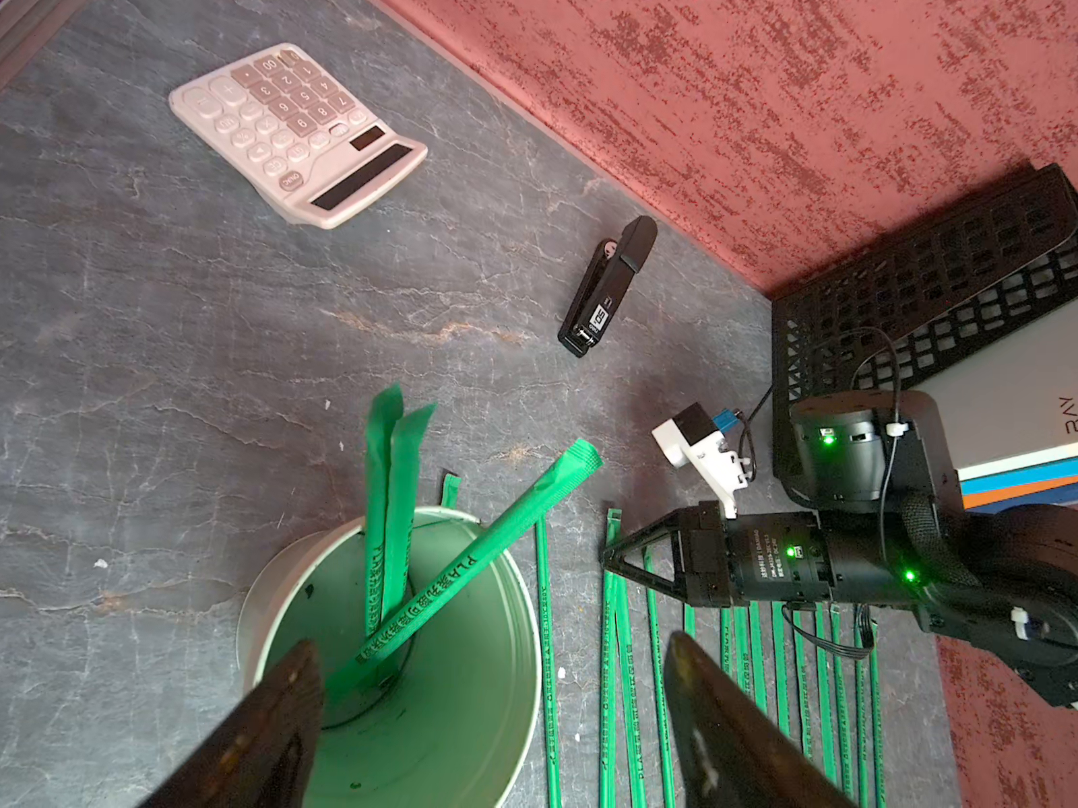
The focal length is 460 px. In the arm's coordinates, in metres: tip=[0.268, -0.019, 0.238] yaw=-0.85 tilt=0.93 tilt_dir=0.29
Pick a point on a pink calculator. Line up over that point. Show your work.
Pink calculator: pixel (297, 132)
Spot straight below the gripper: (315, 603)
Gap right in the image ≈ -0.054 m
Gap up in the image ≈ 0.303 m
Image right, in the arm's axes = (cos(yaw), sin(yaw)) = (cos(-0.85), sin(-0.85)) = (0.660, -0.751)
Image up, in the arm's axes = (-sin(yaw), cos(yaw)) = (0.751, 0.660)
Move = gap right × image right + gap up × image up = -0.054 × (0.660, -0.751) + 0.303 × (0.751, 0.660) = (0.192, 0.241) m
Target = tip + move = (0.268, -0.019) + (0.192, 0.241) = (0.460, 0.222) m
Length of the move = √(0.192² + 0.241²) = 0.308 m
Lined up already (within 0.02 m)? 0.308 ≥ 0.02, so no
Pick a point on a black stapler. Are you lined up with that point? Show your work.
Black stapler: pixel (612, 283)
Spot straight below the gripper: (315, 603)
Gap right in the image ≈ 0.229 m
Gap up in the image ≈ 0.258 m
Image right, in the arm's axes = (cos(yaw), sin(yaw)) = (cos(-0.85), sin(-0.85)) = (0.660, -0.751)
Image up, in the arm's axes = (-sin(yaw), cos(yaw)) = (0.751, 0.660)
Move = gap right × image right + gap up × image up = 0.229 × (0.660, -0.751) + 0.258 × (0.751, 0.660) = (0.345, -0.002) m
Target = tip + move = (0.268, -0.019) + (0.345, -0.002) = (0.613, -0.021) m
Length of the move = √(0.345² + (-0.002)²) = 0.345 m
Lined up (within 0.02 m)? 0.345 ≥ 0.02, so no
